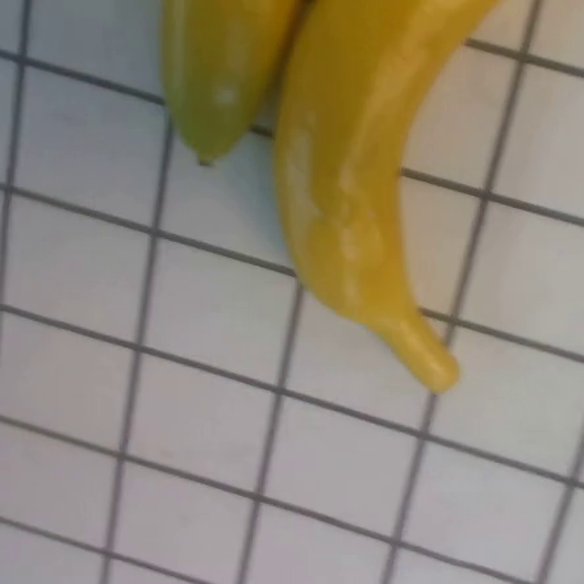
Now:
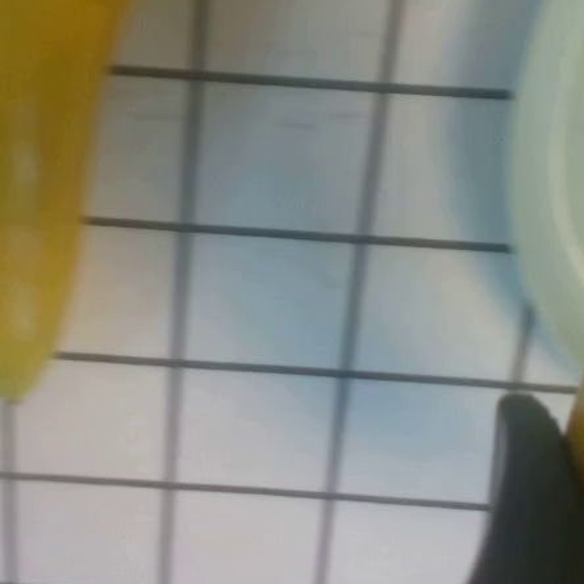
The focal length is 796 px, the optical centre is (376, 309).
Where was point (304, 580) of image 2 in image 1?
[408, 392]
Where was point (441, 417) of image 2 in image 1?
[580, 257]
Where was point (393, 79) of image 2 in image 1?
out of view
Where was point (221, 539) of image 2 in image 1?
[341, 335]
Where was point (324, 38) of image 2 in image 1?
out of view
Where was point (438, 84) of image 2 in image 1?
out of view
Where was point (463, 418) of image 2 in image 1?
out of view
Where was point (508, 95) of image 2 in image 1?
out of view
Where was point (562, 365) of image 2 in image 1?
out of view
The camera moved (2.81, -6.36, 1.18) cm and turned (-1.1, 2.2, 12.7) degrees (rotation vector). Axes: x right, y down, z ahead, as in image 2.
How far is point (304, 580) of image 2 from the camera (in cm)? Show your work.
Match in image 1: (408, 392)
Lens distortion: small
Without the rotation = (408, 392) rotated by (1.1, -2.2, -12.7) degrees = (393, 371)
Parallax in y = 371 − 580 = -209 px
Pixels from centre = 371 − 309 = 62 px
Depth = (focal length × move down − pixels from centre × move ahead) ÷ parallax = (796 × (-6.36) − 62 × 1.18) ÷ (-209) = (-5062.56 − 73.16) ÷ (-209) = -5135.72 ÷ (-209) = 24.6 cm
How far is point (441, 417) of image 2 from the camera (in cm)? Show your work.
Match in image 1: (580, 257)
Lens distortion: small
Without the rotation = (580, 257) rotated by (1.1, -2.2, -12.7) degrees = (530, 202)
Parallax in y = 202 − 417 = -215 px
Pixels from centre = 202 − 309 = -107 px
Depth = (focal length × move down − pixels from centre × move ahead) ÷ parallax = (796 × (-6.36) − (-107) × 1.18) ÷ (-215) = (-5062.56 − (-126.26)) ÷ (-215) = -4936.3 ÷ (-215) = 23.0 cm
